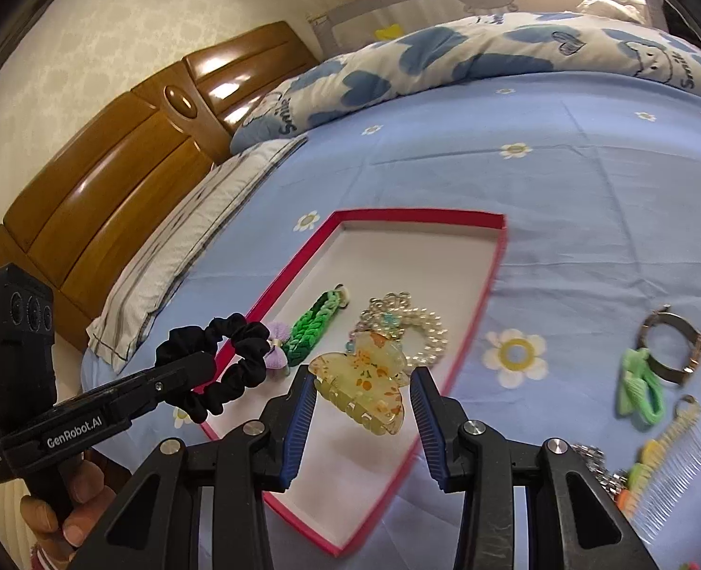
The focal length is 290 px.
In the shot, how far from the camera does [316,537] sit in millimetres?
117

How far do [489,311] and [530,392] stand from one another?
2.86 inches

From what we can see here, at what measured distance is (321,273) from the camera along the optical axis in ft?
1.07

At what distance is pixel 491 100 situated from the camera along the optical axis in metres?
0.46

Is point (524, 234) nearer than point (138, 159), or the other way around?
point (524, 234)

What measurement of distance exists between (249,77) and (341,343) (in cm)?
134.4

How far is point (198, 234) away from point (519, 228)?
23.29 inches

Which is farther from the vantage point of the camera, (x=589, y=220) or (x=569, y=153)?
(x=569, y=153)

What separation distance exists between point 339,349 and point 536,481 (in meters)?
0.20

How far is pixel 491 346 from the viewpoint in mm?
183

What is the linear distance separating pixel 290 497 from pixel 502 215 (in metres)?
0.29

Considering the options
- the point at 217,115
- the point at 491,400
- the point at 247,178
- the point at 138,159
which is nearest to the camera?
the point at 491,400

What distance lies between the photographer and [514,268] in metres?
0.22

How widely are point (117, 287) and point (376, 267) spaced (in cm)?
74.8

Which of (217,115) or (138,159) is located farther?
(217,115)

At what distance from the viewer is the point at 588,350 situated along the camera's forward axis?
143mm

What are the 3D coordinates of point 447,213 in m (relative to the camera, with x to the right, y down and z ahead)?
(0.094, -0.071, 0.267)

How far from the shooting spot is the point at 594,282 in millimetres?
169

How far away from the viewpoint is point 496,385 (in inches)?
6.44

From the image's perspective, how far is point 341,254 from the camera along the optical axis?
33.4cm

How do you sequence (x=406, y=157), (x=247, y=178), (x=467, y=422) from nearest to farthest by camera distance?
(x=467, y=422) < (x=406, y=157) < (x=247, y=178)

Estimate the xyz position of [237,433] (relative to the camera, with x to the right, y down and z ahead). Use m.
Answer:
(-0.034, 0.044, 0.074)

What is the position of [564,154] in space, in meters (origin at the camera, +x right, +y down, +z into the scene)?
(0.274, -0.175, 0.272)
